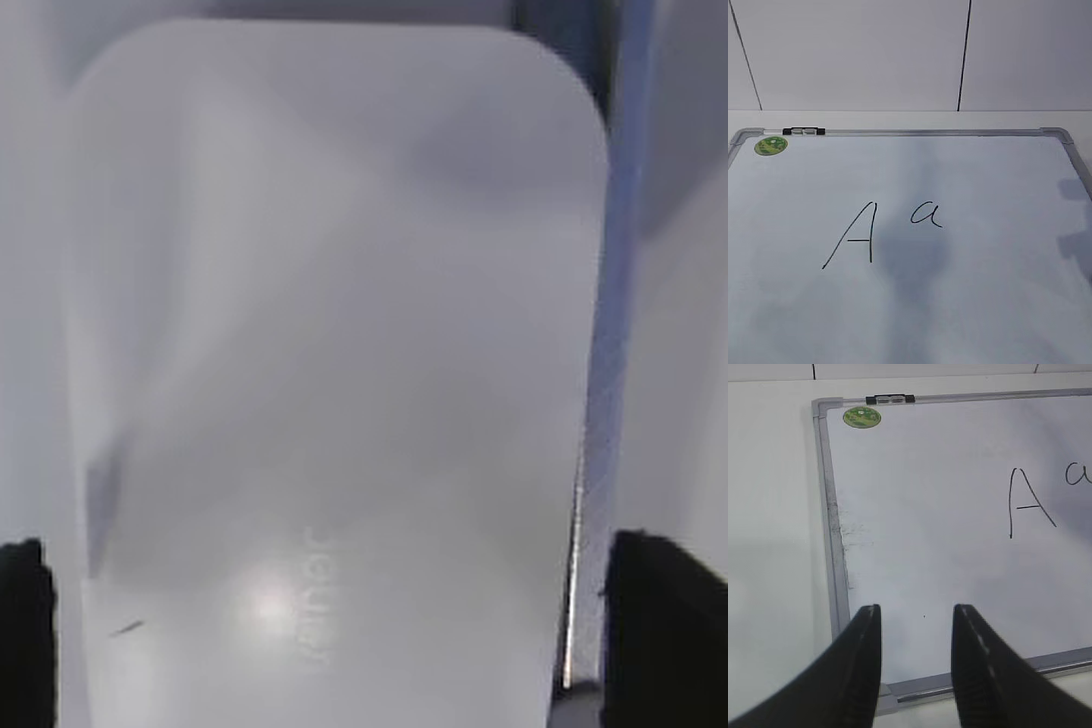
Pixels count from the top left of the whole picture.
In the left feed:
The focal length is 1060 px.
remaining end effector advance to the white eraser located at (330, 446) ... 14 millimetres.
Wrist image vertical direction from the gripper axis for the white eraser located at (330, 446) ... Up.
left/right shift for the white eraser located at (330, 446) ... Right: 1 millimetre.
